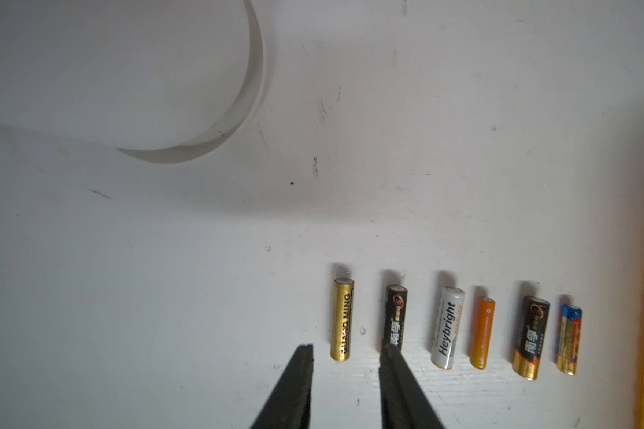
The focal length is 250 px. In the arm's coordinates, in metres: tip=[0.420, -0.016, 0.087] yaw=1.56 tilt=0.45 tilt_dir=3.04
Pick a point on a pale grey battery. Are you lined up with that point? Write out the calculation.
Pale grey battery: at (452, 295)
Spot straight below the gripper: (344, 296)
Offset right in the image ≈ 0.070 m
Offset up in the image ≈ 0.001 m
Image right, in the arm's axes = (cos(yaw), sin(yaw)) = (cos(1.56), sin(1.56)) = (0.011, 1.000)
Image up, in the arm's axes = (-sin(yaw), cos(yaw)) = (-1.000, 0.011)
Move = offset right * image right + offset up * image up = 0.070 * (0.011, 1.000) + 0.001 * (-1.000, 0.011) = (0.000, 0.070) m
Target = tip + move = (0.420, -0.016) + (0.000, 0.070) = (0.420, 0.054) m
Distance to move = sqrt(0.000^2 + 0.070^2) = 0.070 m
Lined up (within 0.02 m)? 0.070 >= 0.02, so no
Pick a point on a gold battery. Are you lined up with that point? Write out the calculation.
Gold battery: at (343, 282)
Spot straight below the gripper: (344, 296)
Offset right in the image ≈ -0.001 m
Offset up in the image ≈ 0.008 m
Image right, in the arm's axes = (cos(yaw), sin(yaw)) = (cos(1.56), sin(1.56)) = (0.011, 1.000)
Image up, in the arm's axes = (-sin(yaw), cos(yaw)) = (-1.000, 0.011)
Move = offset right * image right + offset up * image up = -0.001 * (0.011, 1.000) + 0.008 * (-1.000, 0.011) = (-0.008, -0.001) m
Target = tip + move = (0.420, -0.016) + (-0.008, -0.001) = (0.412, -0.017) m
Distance to move = sqrt((-0.008)^2 + (-0.001)^2) = 0.008 m
Lined up (within 0.02 m)? 0.008 < 0.02, so yes
